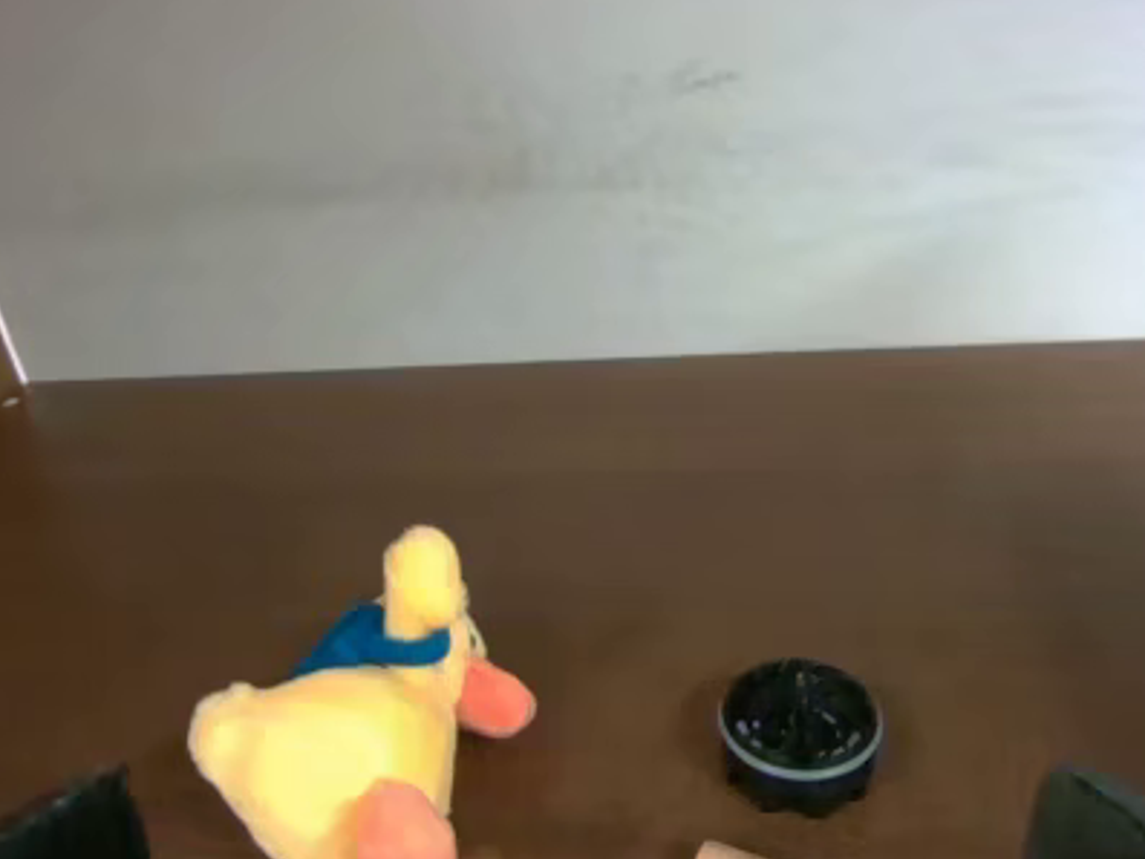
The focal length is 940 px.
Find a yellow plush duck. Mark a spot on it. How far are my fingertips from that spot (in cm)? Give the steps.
Where the fingertips would meet: pixel (583, 818), depth ≈ 9.5 cm
Yellow plush duck: pixel (321, 753), depth ≈ 26.7 cm
Forward = object depth - fingertip depth = 26.7 - 9.5 = 17.2 cm
Right of the fingertips ≈ -7.6 cm
Down from the fingertips ≈ 4.2 cm
Straight-line distance = √(forward² + right² + down²) = √(17.2² + (-7.6)² + 4.2²) = 19.3 cm
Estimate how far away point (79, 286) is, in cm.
66.8
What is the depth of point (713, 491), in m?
0.475
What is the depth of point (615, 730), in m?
0.342
